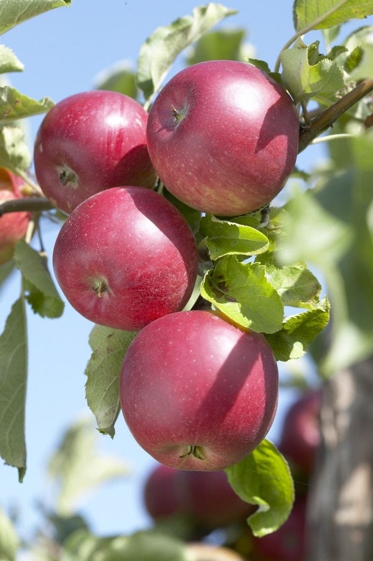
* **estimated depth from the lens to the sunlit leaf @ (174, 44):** 26.7 in
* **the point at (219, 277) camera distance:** 21.5 in
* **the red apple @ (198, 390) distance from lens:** 20.2 in
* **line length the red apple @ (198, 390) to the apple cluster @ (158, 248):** 2.7 in
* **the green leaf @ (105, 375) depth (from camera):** 22.8 in
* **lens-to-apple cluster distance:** 21.1 in
